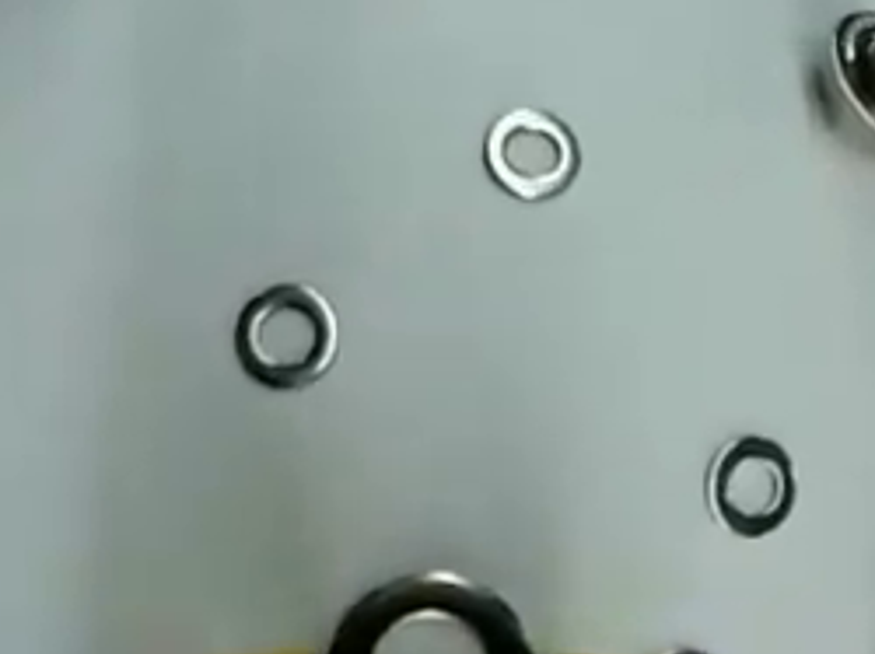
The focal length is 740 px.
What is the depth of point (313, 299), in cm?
13.7
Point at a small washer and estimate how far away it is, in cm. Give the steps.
Pixel: (523, 124)
Edge pixels: (497, 121), (564, 188)
Span in the image = √((564 − 497)² + (188 − 121)²) = 95 px
True span ≈ 1.9 cm
Distance from the camera = focal length × true span / span in the image = 740 × 1.9 / 95 = 14.8 cm
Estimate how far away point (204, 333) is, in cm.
13.6
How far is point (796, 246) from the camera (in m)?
0.138
